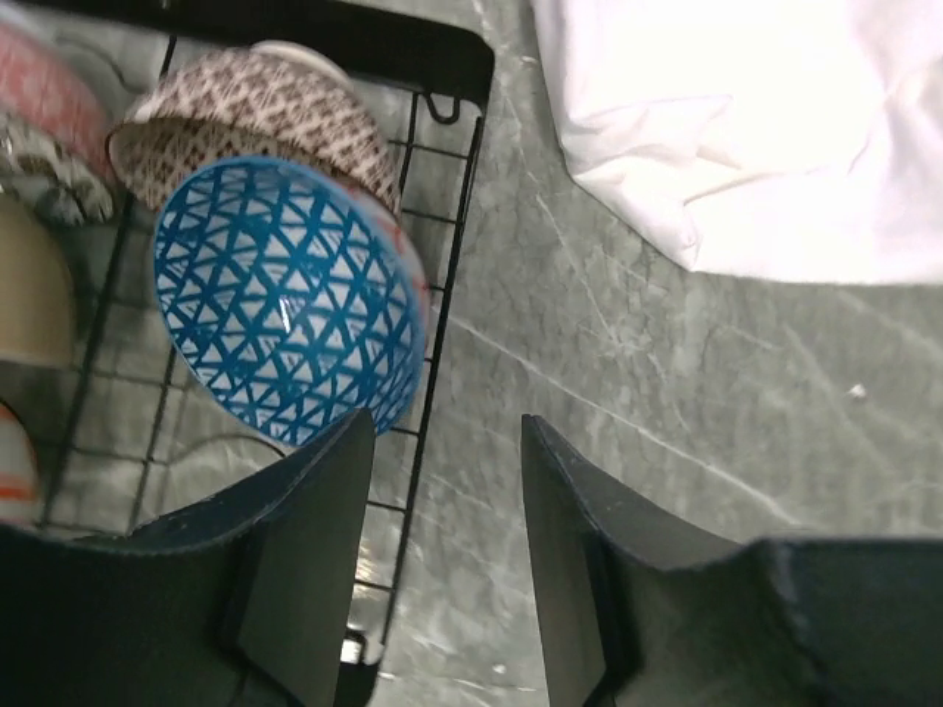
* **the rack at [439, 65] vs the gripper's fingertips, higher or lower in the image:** higher
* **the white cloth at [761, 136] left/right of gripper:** right
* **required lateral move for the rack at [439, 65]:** left
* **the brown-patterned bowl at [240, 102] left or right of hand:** left
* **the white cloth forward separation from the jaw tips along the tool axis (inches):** 9
